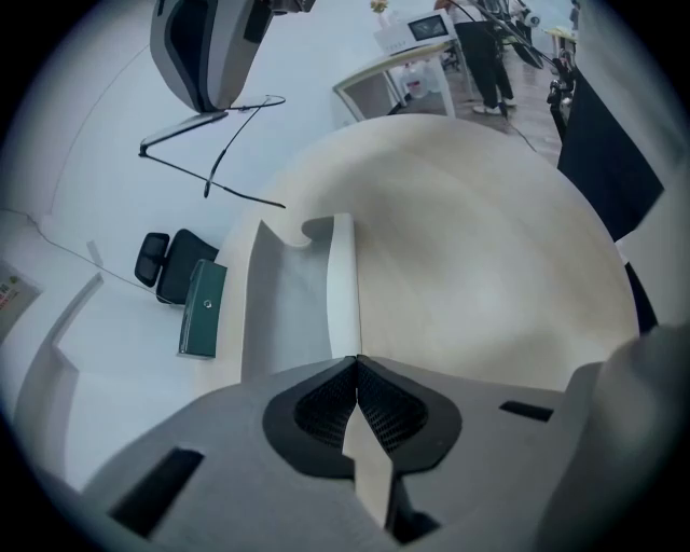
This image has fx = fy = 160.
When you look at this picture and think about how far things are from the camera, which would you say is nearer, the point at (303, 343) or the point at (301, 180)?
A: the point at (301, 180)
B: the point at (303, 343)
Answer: B
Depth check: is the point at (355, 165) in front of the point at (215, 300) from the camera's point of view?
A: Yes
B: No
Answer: A
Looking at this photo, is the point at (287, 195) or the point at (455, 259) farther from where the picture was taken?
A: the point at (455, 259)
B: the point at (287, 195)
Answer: B
